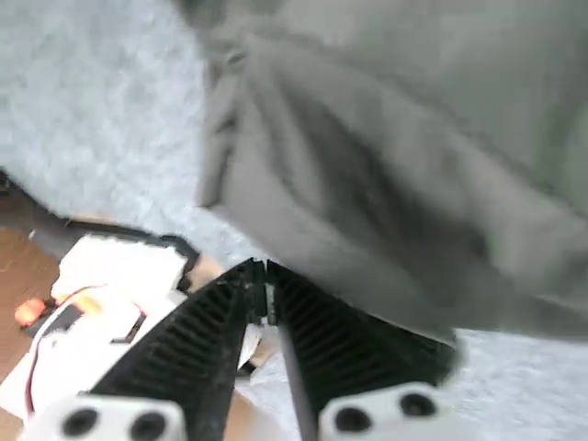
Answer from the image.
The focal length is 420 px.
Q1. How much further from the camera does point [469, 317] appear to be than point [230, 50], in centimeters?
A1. Looks like 4.2 cm.

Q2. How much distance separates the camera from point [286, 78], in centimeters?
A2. About 11.1 cm.

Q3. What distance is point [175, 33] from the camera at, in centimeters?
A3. That's 11.1 cm.

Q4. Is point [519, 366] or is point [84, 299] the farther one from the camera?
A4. The farther one is point [84, 299].

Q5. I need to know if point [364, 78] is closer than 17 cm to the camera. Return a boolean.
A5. true

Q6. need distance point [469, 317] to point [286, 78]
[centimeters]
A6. roughly 10.7 cm

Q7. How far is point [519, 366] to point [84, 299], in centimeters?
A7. Around 19.3 cm.

